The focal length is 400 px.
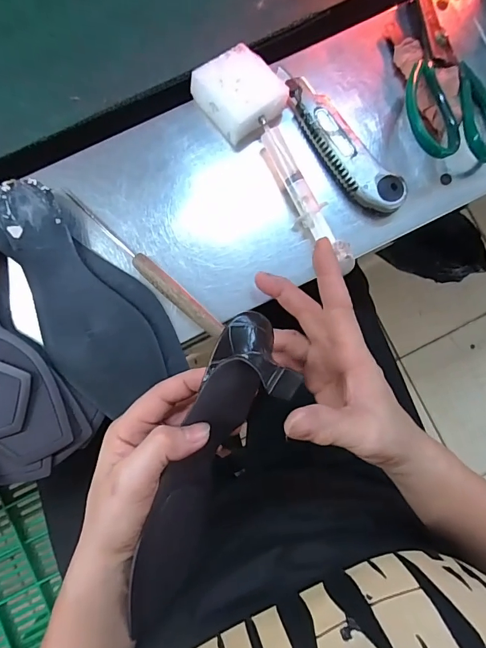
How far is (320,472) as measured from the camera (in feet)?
1.445

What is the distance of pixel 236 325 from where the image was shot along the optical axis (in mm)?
258

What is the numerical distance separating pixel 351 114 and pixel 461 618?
1.260 feet

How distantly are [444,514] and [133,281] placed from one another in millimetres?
307

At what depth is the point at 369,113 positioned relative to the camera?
1.240ft

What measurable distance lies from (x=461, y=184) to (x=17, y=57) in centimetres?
43.7

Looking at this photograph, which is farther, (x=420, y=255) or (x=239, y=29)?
(x=420, y=255)

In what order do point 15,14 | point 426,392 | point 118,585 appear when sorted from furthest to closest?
point 426,392
point 15,14
point 118,585

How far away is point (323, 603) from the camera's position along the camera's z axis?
0.673 ft

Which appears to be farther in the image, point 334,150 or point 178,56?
point 178,56

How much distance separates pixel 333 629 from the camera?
19.1 cm

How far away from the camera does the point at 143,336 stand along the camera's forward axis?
1.124ft

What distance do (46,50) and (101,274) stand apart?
24.0cm

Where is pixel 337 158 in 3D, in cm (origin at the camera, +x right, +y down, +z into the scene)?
(8.3, -14.5, 35.3)

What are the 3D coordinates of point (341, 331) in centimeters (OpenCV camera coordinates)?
(6.6, 0.5, 27.2)

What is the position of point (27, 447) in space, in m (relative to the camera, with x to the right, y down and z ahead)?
(-0.174, 0.100, 0.325)

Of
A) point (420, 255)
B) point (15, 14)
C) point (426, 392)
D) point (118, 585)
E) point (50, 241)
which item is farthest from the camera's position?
point (426, 392)

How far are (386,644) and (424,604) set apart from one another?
1.10 inches

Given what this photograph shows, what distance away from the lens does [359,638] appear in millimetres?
185

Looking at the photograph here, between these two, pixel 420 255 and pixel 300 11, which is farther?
pixel 420 255

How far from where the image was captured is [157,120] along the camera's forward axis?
376 mm

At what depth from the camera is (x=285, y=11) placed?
0.402 metres

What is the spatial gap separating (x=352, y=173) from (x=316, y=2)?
0.199 meters
